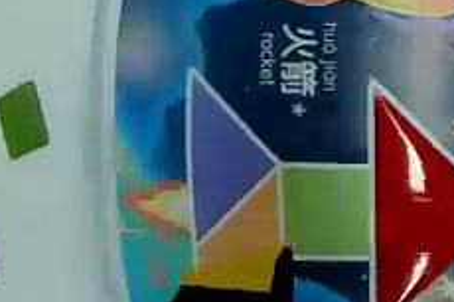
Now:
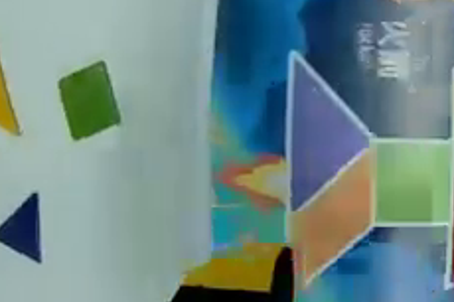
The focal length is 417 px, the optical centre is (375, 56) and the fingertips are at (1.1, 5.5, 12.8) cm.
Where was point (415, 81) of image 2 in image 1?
[323, 98]
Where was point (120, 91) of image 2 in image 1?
[47, 111]
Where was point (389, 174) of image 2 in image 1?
[298, 202]
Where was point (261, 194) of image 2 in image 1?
[165, 221]
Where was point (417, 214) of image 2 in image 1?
[332, 246]
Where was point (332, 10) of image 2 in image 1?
[231, 20]
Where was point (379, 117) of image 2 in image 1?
[284, 138]
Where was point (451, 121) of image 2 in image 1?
[366, 142]
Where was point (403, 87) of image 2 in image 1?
[309, 105]
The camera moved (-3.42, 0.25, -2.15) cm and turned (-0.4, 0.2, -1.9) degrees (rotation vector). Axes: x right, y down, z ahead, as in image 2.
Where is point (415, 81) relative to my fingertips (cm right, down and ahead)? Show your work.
Match in image 1: (323, 98)
Lens distortion: small
Corrected for the turn = (323, 98) rotated by (0.4, -0.2, 1.9) degrees = (320, 93)
Parallax in x = 320 - 415 = -95 px
Pixels from centre = 320 - 375 = -55 px
Depth = (focal length * move right - pixels from centre * move ahead) / parallax = (417 * (-3.42) - (-55) * (-2.15)) / (-95) = (-1426.14 - 118.25) / (-95) = -1544.39 / (-95) = 16.3 cm
Right of the camera = (x - centre x) * depth / focal length = (415 - 375) * 16.3 / 417 = 1.6 cm
Down from the camera = (y - centre y) * depth / focal length = (81 - 56) * 16.3 / 417 = 1.0 cm
From the fingertips = (right, down, depth) - fingertips = (1.6, 1.0, 16.3) - (1.1, 5.5, 12.8) = (0.5, -4.5, 3.5) cm
Between the fingers? no
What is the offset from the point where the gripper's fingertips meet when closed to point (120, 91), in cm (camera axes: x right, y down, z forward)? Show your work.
Match in image 1: (47, 111)
Lens distortion: too large to triangulate
Depth ~ 17.1 cm
Right of the camera ~ -12.0 cm
Down from the camera ~ 1.7 cm
From the fingertips = (right, down, depth) - fingertips = (-12.0, 1.7, 17.1) - (1.1, 5.5, 12.8) = (-13.1, -3.8, 4.3) cm
Between the fingers? no
